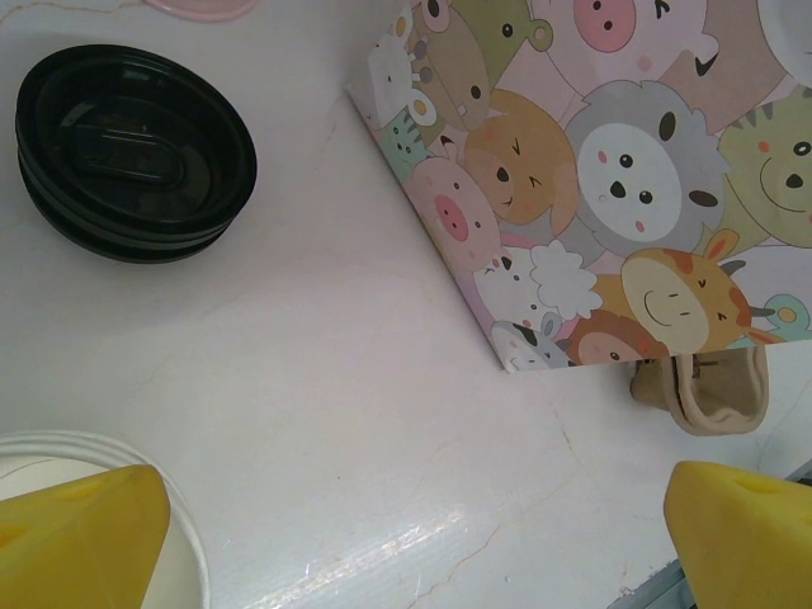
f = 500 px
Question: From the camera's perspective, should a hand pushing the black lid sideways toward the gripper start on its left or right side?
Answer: Left

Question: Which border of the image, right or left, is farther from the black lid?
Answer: Right

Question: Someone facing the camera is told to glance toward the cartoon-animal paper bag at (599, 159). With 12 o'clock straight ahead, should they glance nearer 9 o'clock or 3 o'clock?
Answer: 9 o'clock

